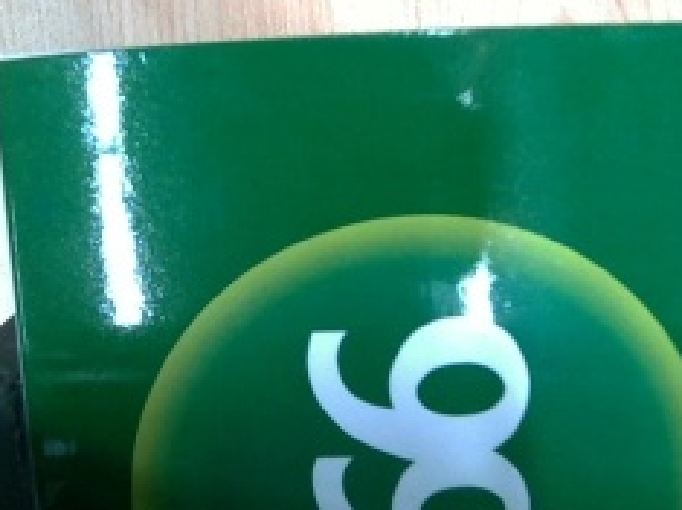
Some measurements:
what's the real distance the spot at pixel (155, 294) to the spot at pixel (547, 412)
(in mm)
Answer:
41 millimetres
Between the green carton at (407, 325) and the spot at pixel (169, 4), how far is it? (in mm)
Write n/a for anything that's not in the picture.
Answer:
98 millimetres
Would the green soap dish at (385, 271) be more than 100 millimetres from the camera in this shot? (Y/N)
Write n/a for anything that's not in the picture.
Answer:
n/a
